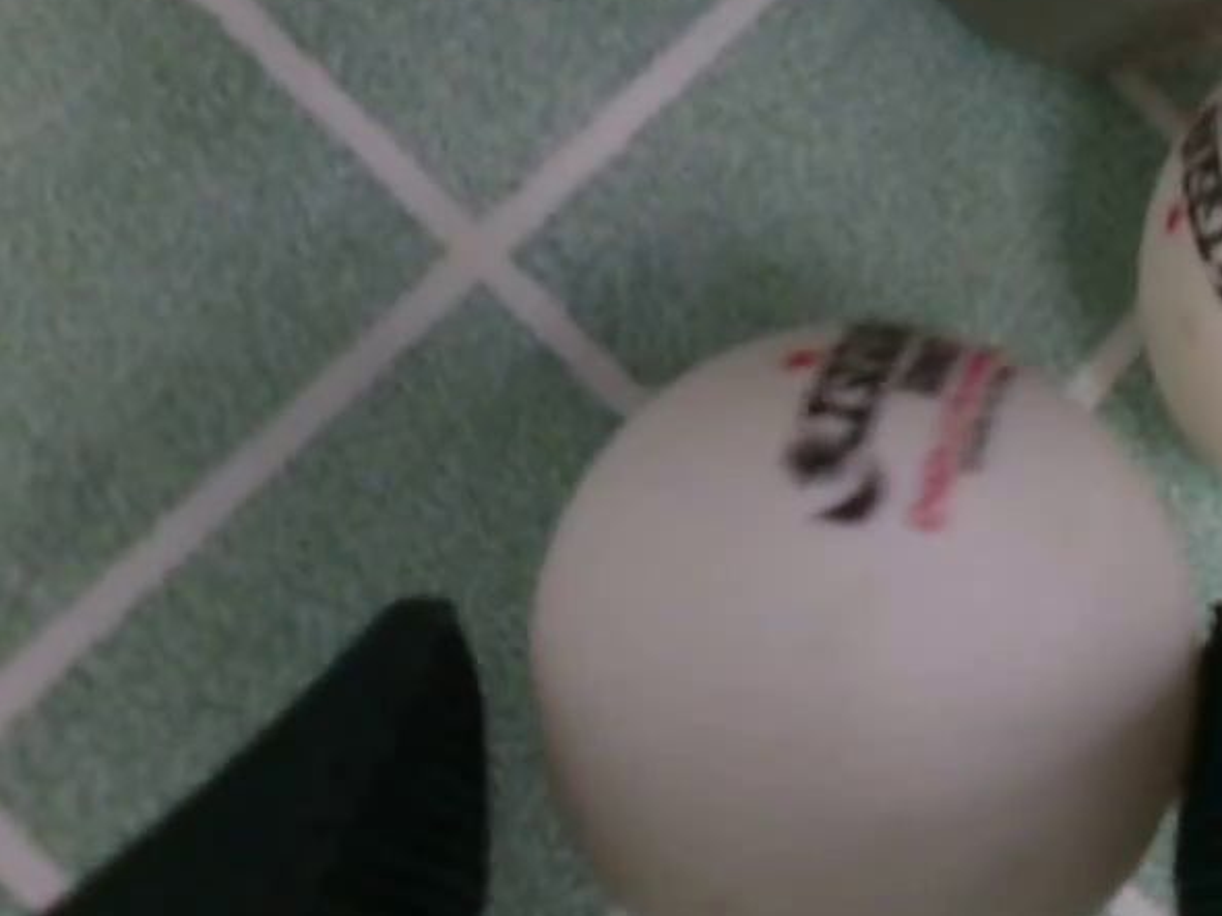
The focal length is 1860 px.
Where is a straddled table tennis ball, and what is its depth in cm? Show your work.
Pixel: (869, 619)
Opposite edges: (532, 659), (1194, 659)
Apparent span = 1194 − 532 = 662 px
Actual span ≈ 3.7 cm
Distance = focal length × actual span / apparent span = 1860 × 3.7 / 662 = 10.4 cm
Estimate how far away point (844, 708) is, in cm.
9.6
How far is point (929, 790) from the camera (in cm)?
9.6
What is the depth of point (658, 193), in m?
0.141
